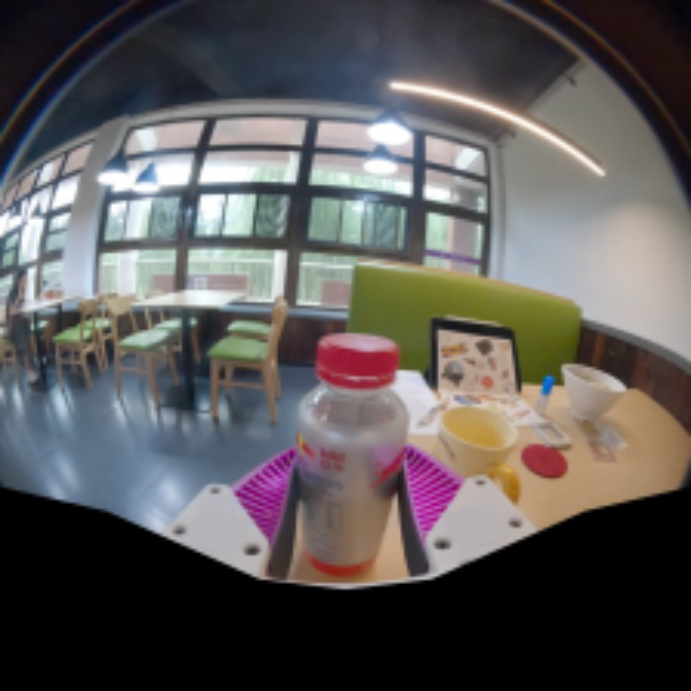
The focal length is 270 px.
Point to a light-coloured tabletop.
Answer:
(633, 417)

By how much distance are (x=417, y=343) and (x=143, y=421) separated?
1.951 meters

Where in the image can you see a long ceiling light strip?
[498,109]

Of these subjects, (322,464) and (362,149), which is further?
(362,149)

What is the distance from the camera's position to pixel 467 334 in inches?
24.76

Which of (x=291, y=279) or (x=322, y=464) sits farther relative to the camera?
(x=291, y=279)

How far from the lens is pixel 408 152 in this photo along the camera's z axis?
2.576 meters

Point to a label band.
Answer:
(350, 464)

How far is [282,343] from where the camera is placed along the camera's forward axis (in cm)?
277.3

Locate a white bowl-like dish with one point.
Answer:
[590,390]

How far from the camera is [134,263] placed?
2.495 metres

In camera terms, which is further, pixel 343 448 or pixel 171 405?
pixel 171 405

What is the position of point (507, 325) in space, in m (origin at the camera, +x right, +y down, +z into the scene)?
(0.751, -0.087, 1.103)

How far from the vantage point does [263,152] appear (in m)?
2.484

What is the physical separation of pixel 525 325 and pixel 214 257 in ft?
10.084

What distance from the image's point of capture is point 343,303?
3.043 m

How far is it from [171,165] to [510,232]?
4.125 m

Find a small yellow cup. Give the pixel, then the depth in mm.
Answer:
(482, 436), 280 mm

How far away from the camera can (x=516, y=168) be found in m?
2.005

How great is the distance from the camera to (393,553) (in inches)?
6.91

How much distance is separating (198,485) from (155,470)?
12.25 inches

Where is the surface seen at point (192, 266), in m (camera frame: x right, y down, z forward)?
(-1.845, -0.922, 2.746)
